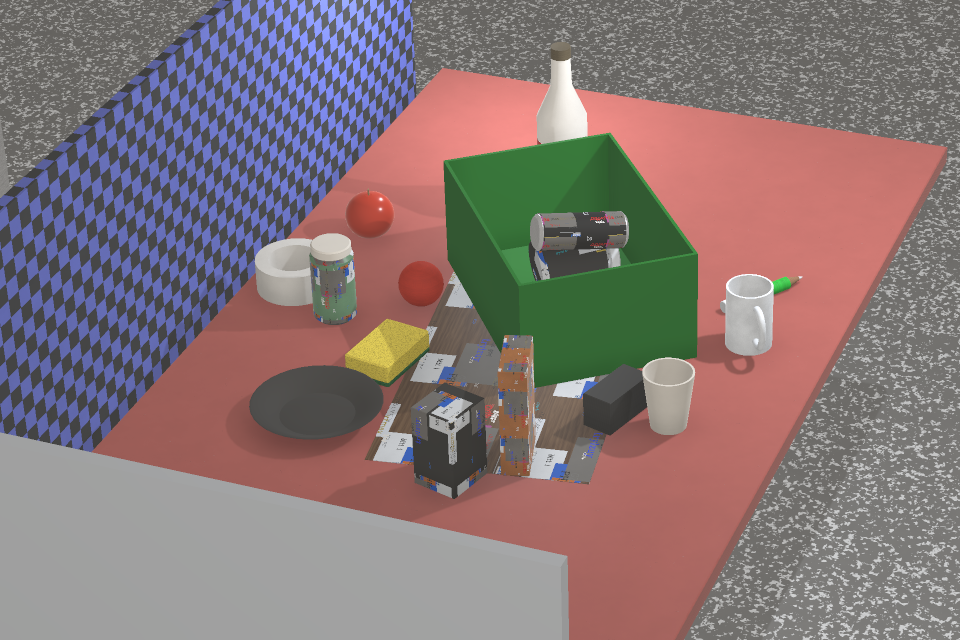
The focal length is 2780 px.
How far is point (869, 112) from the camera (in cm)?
615.0
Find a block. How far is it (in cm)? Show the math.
Pixel: (614, 400)
Edges: (584, 424), (642, 380)
Span in pixels = √((642 - 584)² + (424 - 380)²) = 73 px
Real span ≈ 10.0 cm
Distance from the camera = focal length × real span / span in pixels = 2780 × 10.0 / 73 = 380.8 cm
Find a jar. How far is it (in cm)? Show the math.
Pixel: (333, 279)
Edges: (329, 233), (335, 324)
Span in pixels = √((335 - 329)² + (324 - 233)²) = 91 px
Real span ≈ 13.3 cm
Distance from the camera = focal length × real span / span in pixels = 2780 × 13.3 / 91 = 406.3 cm
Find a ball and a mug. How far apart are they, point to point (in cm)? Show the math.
Ball: at (420, 283), depth ≈ 404.2 cm
Mug: at (749, 314), depth ≈ 390.9 cm
Offset in the image plane ≈ 46.7 cm
Depth offset = 404.2 - 390.9 = 13.3 cm
Straight-line distance = √(offset in the image plane² + depth offset²) = √(46.7² + 13.3²) = 48.6 cm
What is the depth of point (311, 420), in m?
3.83
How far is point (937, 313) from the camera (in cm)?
542.9
